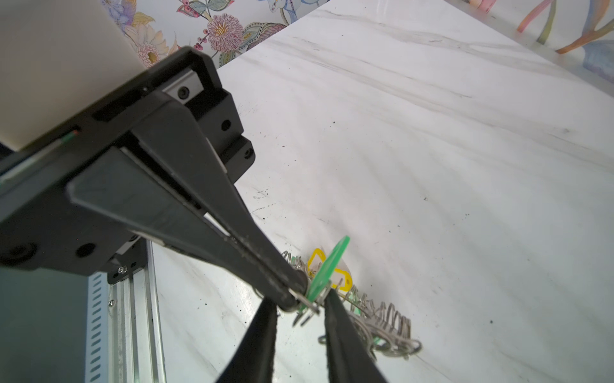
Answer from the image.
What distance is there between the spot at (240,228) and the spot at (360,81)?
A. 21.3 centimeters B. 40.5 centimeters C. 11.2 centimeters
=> B
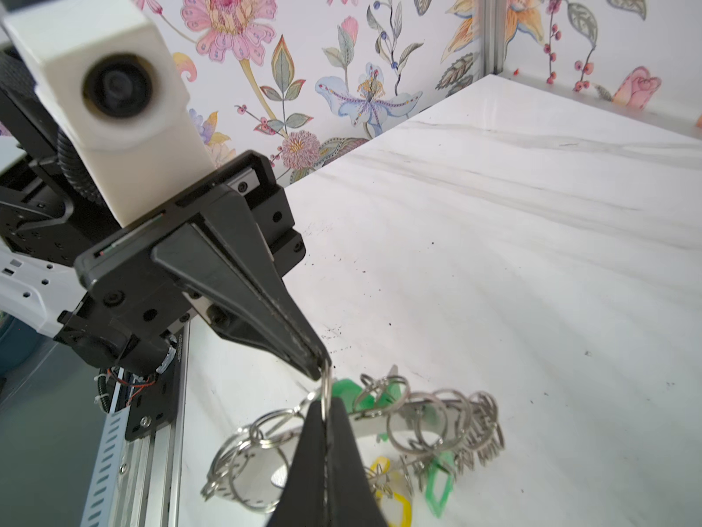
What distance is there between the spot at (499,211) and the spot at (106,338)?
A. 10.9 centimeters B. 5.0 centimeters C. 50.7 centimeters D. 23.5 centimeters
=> C
